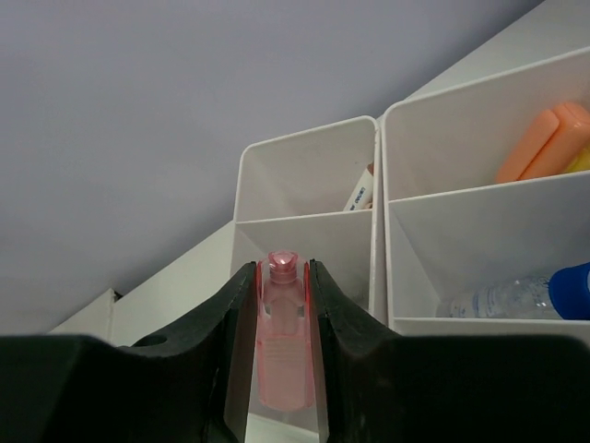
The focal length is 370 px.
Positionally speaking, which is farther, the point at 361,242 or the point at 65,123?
the point at 65,123

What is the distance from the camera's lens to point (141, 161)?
403 mm

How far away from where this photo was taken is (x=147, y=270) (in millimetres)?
486

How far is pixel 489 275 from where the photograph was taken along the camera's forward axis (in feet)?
0.623

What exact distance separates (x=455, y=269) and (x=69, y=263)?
44.4cm

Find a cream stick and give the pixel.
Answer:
[359,190]

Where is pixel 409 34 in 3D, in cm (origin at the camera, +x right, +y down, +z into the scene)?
(13.0, -21.8, 41.5)

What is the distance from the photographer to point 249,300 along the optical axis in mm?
115

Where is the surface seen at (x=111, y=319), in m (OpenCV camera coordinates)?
(-0.225, 0.116, 0.438)

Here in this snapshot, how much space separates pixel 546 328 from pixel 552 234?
4.8cm

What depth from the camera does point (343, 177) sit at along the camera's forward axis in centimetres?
22.0

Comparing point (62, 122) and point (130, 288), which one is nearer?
point (62, 122)

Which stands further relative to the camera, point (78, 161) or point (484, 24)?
point (484, 24)

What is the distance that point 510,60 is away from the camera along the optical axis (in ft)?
1.213

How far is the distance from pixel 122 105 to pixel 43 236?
0.605ft

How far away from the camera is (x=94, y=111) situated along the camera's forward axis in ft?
1.185

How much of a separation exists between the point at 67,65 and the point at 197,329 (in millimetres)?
358

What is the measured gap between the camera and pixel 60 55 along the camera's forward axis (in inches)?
12.91
